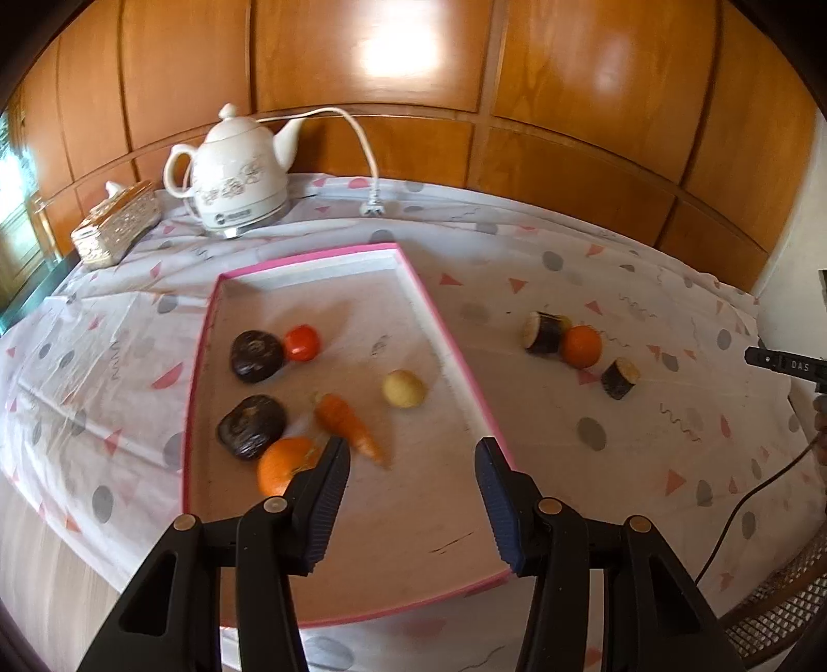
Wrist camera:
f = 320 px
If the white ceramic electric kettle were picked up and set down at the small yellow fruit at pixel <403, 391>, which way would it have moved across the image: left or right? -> Right.
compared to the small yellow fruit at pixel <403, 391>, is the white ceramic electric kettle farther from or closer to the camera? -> Farther.
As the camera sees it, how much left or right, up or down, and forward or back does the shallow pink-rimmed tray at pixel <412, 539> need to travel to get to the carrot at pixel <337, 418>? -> Left by 4.7 centimetres, up by 6.6 centimetres, forward by 3.0 centimetres.
